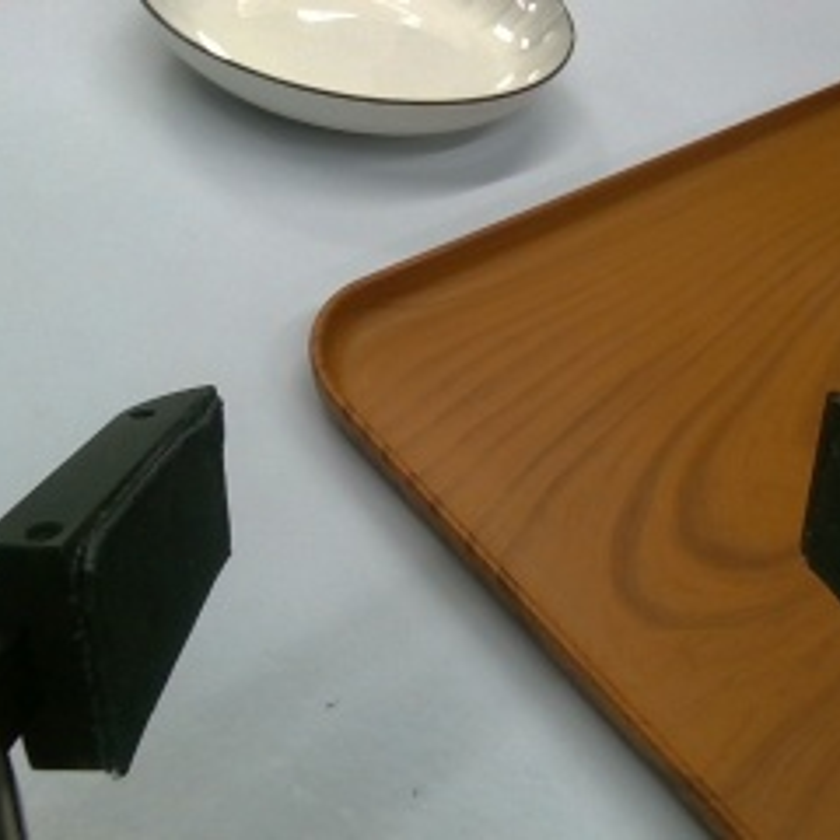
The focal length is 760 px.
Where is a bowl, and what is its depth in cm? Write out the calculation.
Location: (362, 64)
Edge pixels: (194, 68), (561, 68)
Size in pixels = 561 - 194 = 367 px
Actual size ≈ 14.2 cm
Depth = focal length × actual size / size in pixels = 760 × 14.2 / 367 = 29.4 cm
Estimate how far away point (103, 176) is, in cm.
25.5
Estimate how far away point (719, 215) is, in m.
0.304
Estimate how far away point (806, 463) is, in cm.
22.5
